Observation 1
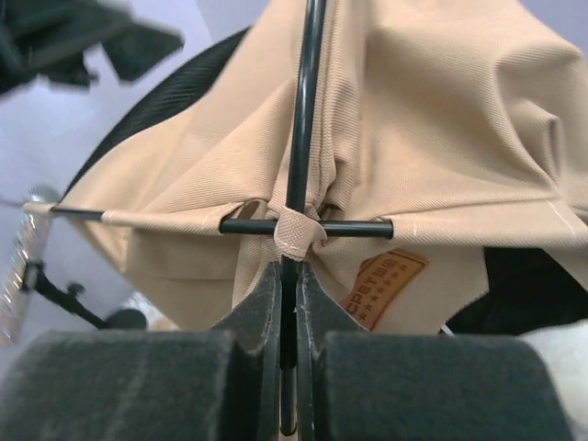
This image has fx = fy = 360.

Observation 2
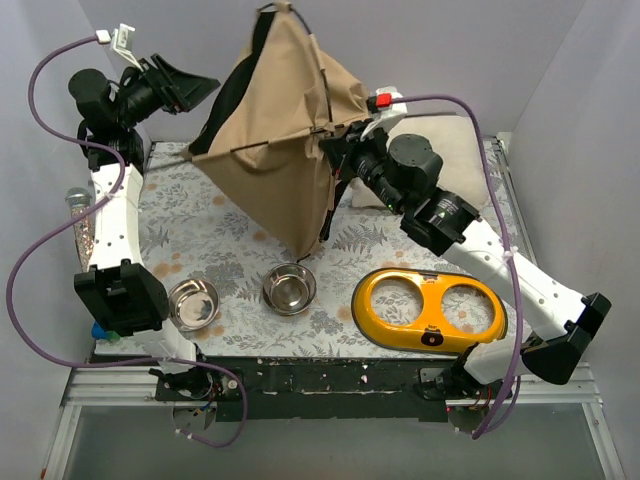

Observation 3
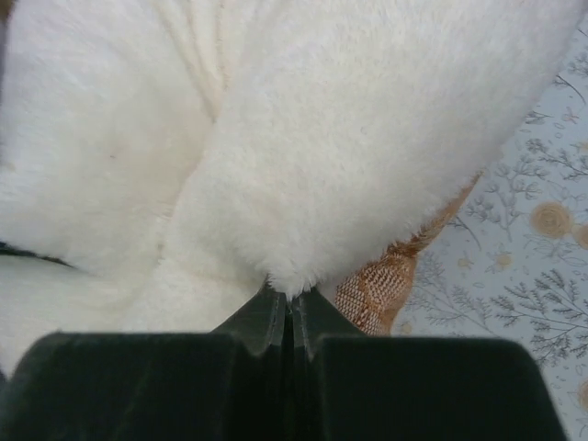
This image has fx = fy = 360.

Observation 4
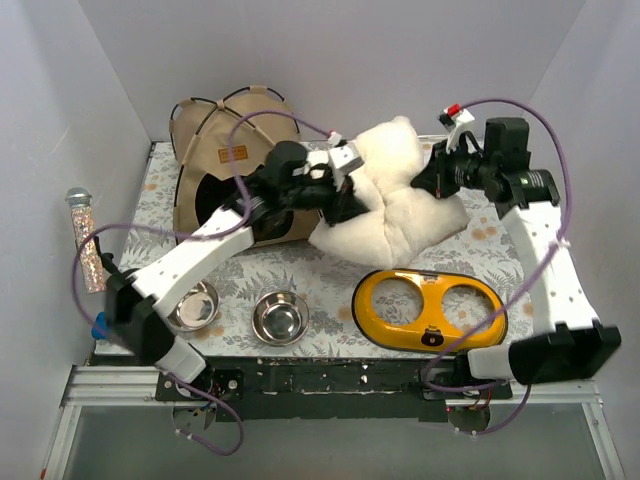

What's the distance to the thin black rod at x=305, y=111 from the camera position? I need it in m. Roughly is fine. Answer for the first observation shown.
0.11
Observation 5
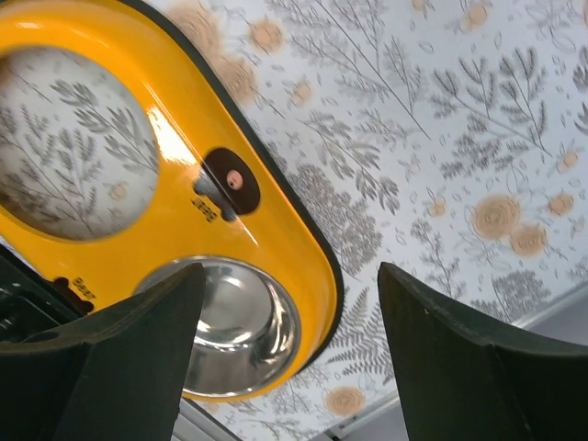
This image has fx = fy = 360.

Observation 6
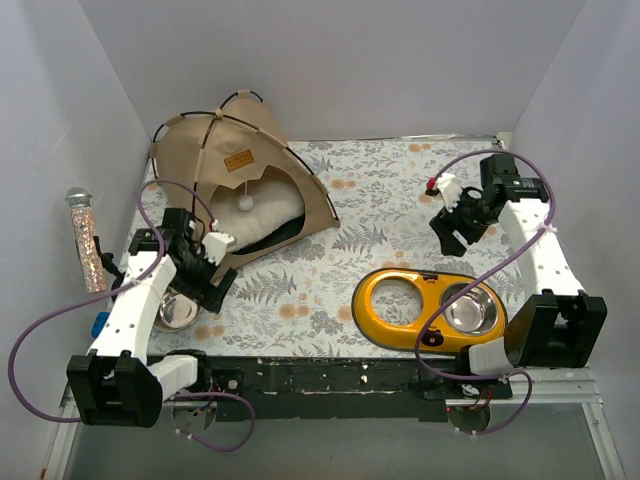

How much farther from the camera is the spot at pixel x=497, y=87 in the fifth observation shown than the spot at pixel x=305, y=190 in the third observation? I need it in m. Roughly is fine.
0.15
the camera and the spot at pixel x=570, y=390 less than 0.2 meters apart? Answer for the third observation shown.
no
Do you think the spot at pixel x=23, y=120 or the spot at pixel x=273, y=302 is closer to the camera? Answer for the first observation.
spot at pixel x=273, y=302
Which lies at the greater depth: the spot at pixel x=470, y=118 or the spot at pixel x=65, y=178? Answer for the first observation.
spot at pixel x=65, y=178
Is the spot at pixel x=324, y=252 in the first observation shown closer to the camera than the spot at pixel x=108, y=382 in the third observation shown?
no
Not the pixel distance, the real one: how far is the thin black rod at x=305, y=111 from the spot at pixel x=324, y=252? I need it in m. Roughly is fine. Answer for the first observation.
0.05
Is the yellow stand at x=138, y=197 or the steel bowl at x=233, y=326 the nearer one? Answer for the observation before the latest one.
yellow stand
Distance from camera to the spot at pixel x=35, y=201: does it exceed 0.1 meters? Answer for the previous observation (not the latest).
yes
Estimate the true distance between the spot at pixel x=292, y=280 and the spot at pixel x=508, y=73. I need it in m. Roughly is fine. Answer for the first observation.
0.11
